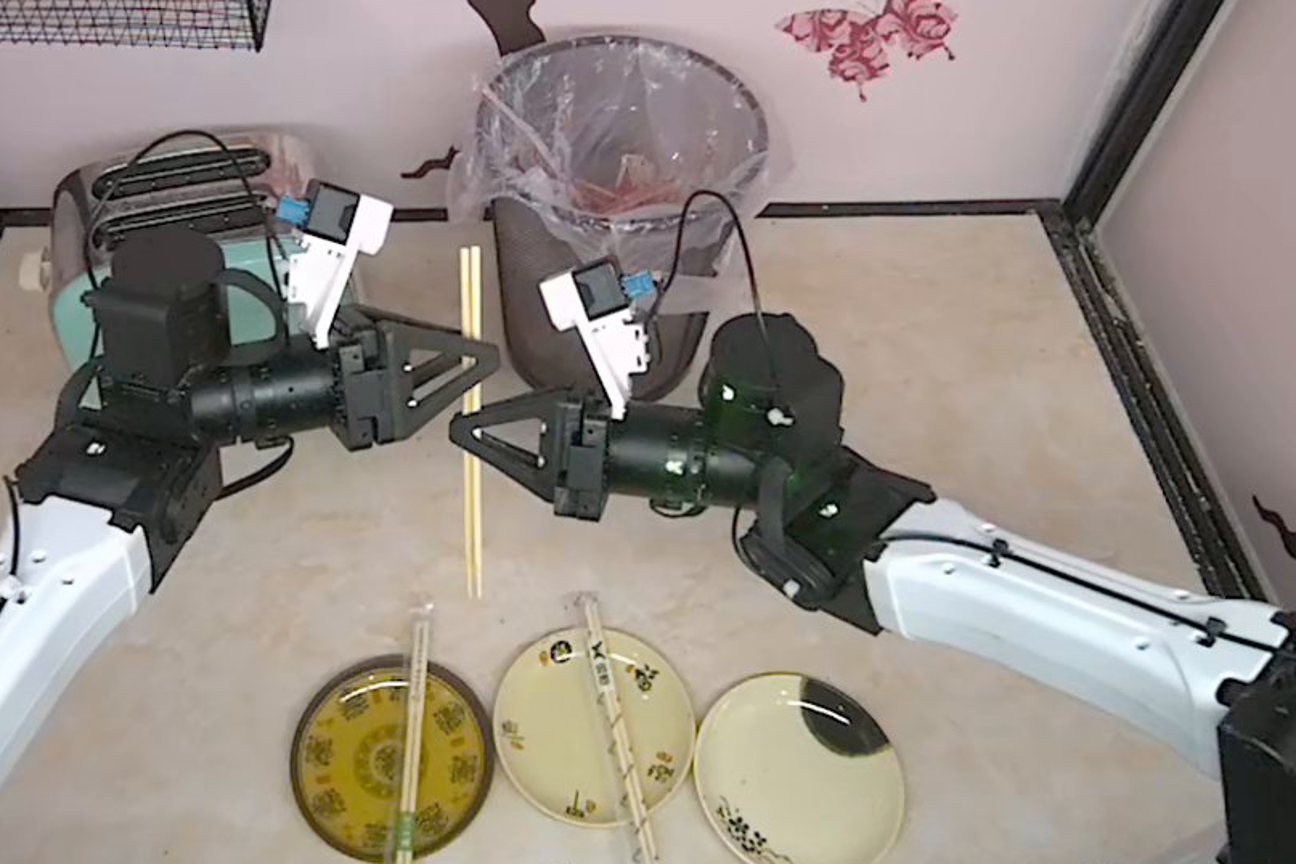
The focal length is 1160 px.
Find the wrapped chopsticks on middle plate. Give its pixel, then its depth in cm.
(633, 774), 84.5 cm
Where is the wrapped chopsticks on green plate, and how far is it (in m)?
(423, 625), 0.917 m
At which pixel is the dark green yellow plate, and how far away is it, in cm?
(344, 749), 87.5 cm
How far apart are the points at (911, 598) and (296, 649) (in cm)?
51.8
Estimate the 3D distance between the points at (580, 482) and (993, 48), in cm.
76.8
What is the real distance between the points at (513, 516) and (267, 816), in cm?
30.7
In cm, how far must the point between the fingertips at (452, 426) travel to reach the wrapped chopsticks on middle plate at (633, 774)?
31.7
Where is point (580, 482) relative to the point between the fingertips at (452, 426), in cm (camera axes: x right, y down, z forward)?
7.5, 2.7, -6.1
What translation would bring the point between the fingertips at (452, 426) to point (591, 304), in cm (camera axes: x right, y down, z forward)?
8.3, -7.5, -4.7
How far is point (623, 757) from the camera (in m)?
0.856
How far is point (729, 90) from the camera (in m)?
0.963
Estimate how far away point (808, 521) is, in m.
0.635
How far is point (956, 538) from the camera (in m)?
0.584
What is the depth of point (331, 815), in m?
0.843
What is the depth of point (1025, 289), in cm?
119.2
